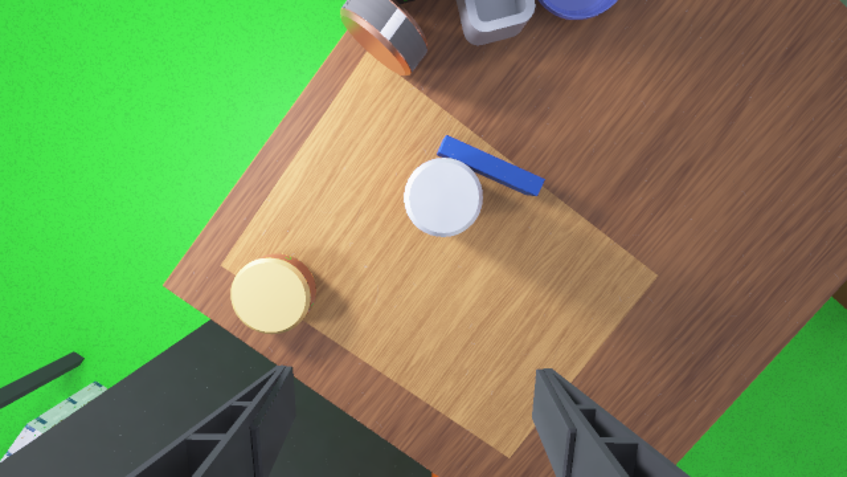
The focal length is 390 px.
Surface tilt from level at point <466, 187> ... 0 degrees
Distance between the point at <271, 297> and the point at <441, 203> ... 8.7 inches
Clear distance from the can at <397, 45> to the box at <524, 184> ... 2.7 inches
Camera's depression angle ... 82 degrees
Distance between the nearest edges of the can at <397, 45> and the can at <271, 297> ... 9.0 inches
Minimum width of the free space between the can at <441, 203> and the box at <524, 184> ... 0.3 inches
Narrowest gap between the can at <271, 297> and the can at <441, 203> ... 5.3 inches
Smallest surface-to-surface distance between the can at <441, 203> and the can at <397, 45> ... 3.5 inches
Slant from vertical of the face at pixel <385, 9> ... 89 degrees
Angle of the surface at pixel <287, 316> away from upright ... 90 degrees
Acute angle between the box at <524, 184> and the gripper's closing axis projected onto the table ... 22 degrees
